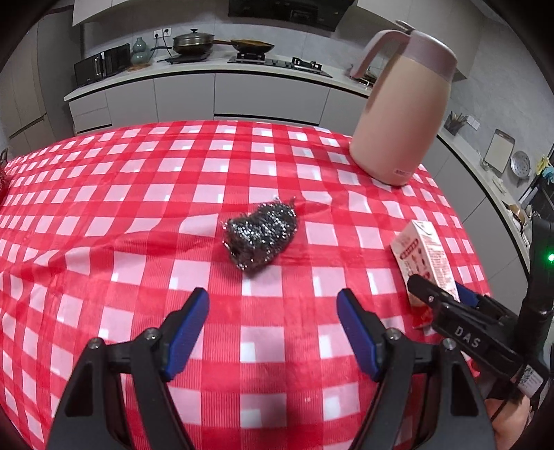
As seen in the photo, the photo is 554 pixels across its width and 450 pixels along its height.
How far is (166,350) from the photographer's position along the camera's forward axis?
0.068 meters

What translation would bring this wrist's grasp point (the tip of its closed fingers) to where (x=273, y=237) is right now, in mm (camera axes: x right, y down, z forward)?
(3, -33, 37)

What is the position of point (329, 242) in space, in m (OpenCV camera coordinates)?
(0.063, 0.007, 0.217)

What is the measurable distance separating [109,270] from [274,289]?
16.1 centimetres

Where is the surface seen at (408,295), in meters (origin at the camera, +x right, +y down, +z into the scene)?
(0.152, 0.066, 0.189)

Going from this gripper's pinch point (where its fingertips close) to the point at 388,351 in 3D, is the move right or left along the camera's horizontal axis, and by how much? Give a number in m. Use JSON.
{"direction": "right", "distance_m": 0.049}

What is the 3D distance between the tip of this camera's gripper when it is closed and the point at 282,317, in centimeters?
4.8

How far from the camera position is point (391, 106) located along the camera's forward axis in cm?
21.8

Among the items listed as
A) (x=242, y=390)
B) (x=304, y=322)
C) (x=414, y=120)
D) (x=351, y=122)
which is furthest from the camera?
(x=351, y=122)

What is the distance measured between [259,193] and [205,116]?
1.384m

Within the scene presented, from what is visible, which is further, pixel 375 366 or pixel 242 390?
pixel 242 390

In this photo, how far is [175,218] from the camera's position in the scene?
0.199 m

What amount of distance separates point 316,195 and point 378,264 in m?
0.111

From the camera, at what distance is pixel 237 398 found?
0.399ft

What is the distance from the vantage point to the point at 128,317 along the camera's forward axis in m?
0.141

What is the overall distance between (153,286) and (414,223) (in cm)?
26.4

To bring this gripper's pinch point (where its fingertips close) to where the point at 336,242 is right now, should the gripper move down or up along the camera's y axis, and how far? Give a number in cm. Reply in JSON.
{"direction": "up", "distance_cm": 2.8}

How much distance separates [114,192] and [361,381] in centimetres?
34.3

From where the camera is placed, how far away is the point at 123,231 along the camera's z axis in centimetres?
18.6

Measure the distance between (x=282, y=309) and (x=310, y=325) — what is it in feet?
0.091

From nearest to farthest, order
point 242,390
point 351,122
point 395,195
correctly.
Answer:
point 242,390, point 395,195, point 351,122

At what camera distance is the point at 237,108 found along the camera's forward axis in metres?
1.264

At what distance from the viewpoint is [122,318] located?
139 mm

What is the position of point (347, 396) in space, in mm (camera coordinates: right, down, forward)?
(64, 133, 128)

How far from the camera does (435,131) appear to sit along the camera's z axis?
0.218 m

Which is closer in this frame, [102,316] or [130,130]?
[102,316]

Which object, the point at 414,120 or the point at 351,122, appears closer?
the point at 414,120
